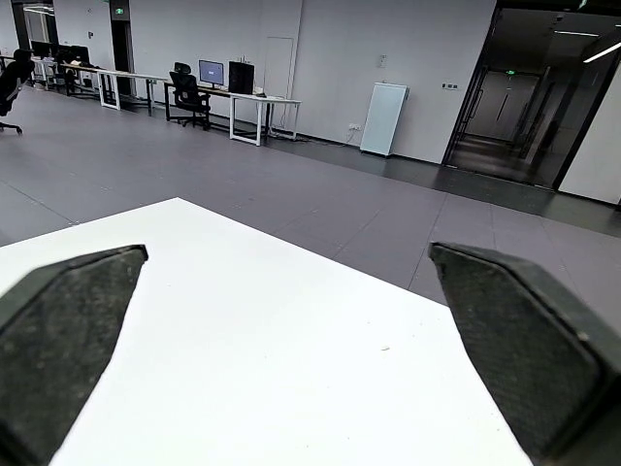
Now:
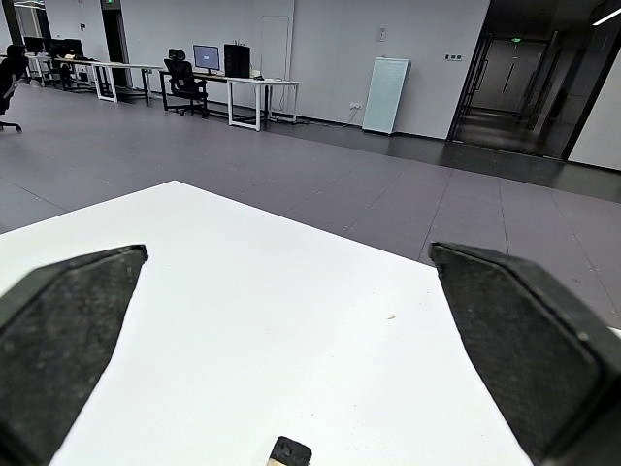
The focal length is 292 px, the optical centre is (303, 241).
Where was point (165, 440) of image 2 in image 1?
[160, 465]
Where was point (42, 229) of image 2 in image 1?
[43, 242]
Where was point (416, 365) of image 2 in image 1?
[406, 396]
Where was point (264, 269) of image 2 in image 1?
[261, 292]
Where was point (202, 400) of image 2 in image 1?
[197, 425]
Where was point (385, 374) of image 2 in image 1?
[376, 404]
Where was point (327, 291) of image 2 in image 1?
[322, 317]
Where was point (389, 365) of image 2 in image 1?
[380, 395]
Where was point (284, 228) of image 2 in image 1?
[282, 251]
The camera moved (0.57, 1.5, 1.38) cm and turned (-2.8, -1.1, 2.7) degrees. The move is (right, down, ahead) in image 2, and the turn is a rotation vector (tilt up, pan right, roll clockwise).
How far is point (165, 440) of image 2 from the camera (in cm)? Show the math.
Match in image 1: (160, 465)
Lens distortion: small
Corrected for the turn = (160, 465) rotated by (2.8, 1.1, -2.7) degrees = (182, 447)
Parallax in x = 182 - 165 = 17 px
Pixels from centre = 182 - 303 = -121 px
Depth = (focal length · move right - pixels from centre · move ahead) / parallax = (292 · 0.57 - (-121) · 1.38) / 17 = (166.44 - (-166.98)) / 17 = 333.42 / 17 = 19.6 cm
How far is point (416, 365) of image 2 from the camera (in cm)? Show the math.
Match in image 1: (406, 396)
Lens distortion: small
Corrected for the turn = (406, 396) rotated by (2.8, 1.1, -2.7) degrees = (417, 374)
Parallax in y = 374 - 365 = 9 px, too small to triangulate
Depth by eye ≈ 27.4 cm
